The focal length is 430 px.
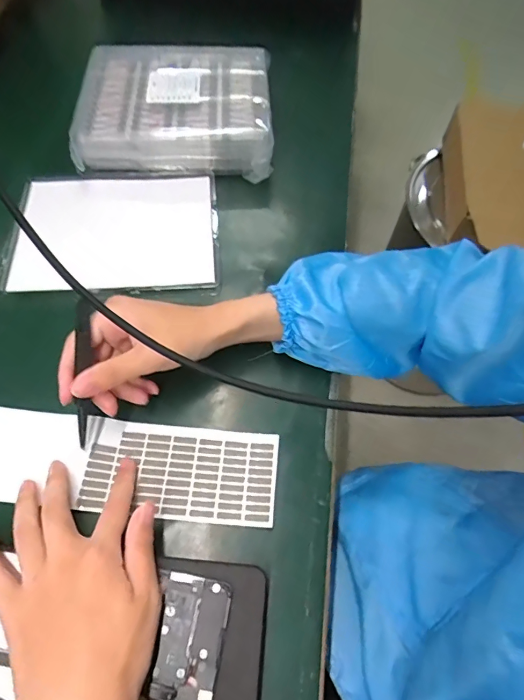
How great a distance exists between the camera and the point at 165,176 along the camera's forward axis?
0.489 m

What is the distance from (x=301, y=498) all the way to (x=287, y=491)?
0.012 meters

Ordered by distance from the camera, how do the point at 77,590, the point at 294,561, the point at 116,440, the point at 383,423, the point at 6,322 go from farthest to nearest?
1. the point at 383,423
2. the point at 6,322
3. the point at 116,440
4. the point at 294,561
5. the point at 77,590

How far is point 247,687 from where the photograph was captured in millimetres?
258

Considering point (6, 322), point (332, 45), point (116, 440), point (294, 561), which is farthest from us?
point (332, 45)

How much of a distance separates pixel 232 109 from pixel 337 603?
0.548m

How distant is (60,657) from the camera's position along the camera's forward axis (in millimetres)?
224

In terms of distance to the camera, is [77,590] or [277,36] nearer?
[77,590]

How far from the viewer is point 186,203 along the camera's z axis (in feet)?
1.623

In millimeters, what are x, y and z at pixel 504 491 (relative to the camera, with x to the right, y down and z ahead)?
(272, 158, 478)

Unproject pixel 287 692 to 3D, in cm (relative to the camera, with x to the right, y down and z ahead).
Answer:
(1.7, 22.5, 28.0)

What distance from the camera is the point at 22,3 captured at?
0.868m

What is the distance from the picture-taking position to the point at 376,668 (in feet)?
1.289

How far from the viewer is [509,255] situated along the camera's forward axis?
34.4cm

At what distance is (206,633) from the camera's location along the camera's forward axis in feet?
0.883

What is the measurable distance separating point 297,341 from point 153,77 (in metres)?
0.375

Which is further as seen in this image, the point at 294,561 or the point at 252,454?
the point at 252,454

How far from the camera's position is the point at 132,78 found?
0.518 meters

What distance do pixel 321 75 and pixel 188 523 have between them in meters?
0.728

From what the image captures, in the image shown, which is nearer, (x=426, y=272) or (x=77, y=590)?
(x=77, y=590)

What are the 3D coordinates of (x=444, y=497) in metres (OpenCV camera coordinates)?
(0.216, 0.174, 0.506)

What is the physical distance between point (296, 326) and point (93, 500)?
210 mm

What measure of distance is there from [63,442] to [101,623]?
0.149 meters
